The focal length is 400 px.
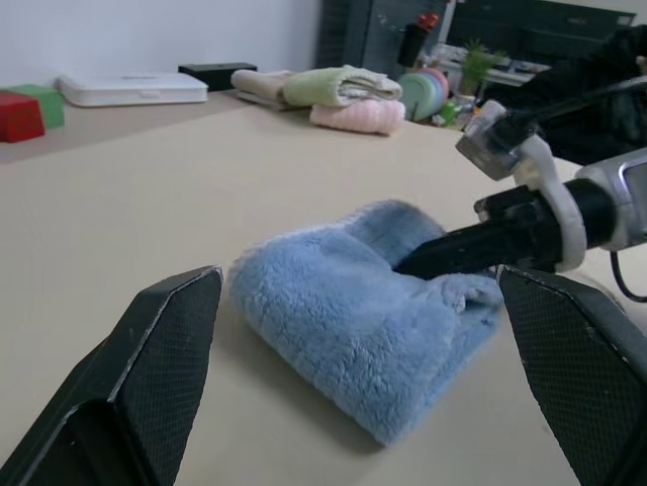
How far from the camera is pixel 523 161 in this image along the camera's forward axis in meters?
0.241

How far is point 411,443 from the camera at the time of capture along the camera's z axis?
0.170 metres

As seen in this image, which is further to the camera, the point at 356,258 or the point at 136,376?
the point at 356,258

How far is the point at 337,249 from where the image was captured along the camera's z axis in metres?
0.237

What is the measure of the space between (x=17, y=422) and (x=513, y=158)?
281 millimetres

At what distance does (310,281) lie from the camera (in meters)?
0.201

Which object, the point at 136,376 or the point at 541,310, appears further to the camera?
the point at 541,310

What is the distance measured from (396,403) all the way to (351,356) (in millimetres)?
26

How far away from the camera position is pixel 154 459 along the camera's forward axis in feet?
0.211

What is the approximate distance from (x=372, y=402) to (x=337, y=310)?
0.044 m

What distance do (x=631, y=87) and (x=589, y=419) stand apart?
0.775 feet

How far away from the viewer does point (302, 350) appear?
0.180 meters

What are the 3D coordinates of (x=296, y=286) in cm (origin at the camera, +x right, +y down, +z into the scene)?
(-1.3, 2.1, 19.7)

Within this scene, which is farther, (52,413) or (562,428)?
(562,428)

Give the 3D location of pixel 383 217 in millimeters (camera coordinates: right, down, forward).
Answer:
(41, -17, 271)

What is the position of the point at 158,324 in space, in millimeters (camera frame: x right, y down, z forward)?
(-29, 14, 69)

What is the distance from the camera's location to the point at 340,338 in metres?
0.177

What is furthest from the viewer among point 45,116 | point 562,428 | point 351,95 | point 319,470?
point 351,95

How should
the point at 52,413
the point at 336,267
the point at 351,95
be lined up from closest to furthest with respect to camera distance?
the point at 52,413 < the point at 336,267 < the point at 351,95

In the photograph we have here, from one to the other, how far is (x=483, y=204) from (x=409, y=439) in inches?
6.19

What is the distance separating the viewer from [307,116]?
2.184ft

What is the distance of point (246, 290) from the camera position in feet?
0.659

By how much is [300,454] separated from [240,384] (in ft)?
0.136
